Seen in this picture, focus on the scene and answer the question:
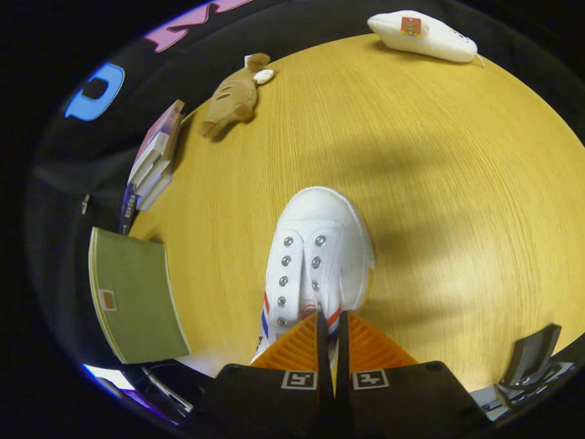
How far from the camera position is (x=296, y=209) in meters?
0.181

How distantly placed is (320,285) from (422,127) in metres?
0.214

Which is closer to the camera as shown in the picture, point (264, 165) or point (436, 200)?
point (436, 200)

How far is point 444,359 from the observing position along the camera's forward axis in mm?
112

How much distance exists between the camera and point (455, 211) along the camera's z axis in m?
0.147

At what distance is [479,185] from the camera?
13.7 cm

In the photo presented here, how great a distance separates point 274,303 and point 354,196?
0.447 ft

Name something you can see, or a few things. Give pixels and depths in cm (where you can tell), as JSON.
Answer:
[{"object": "green box", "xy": [136, 300]}, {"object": "white shoe", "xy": [317, 249]}, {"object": "brown plush toy", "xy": [233, 98], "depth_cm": 31.7}, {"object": "wooden table", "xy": [433, 185], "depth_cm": 16.3}]

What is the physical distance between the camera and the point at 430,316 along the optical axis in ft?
0.445

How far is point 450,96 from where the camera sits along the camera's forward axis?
16.7 cm

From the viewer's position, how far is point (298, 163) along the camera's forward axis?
9.87 inches

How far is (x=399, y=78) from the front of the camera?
0.212 meters

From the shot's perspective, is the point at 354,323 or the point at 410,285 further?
the point at 410,285

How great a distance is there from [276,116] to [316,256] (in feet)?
0.905

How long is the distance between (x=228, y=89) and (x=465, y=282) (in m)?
0.495

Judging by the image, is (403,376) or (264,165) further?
(264,165)

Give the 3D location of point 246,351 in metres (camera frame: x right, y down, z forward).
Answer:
(-0.074, 0.201, 0.230)

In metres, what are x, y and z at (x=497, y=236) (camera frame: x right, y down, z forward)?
(0.175, 0.014, 0.119)
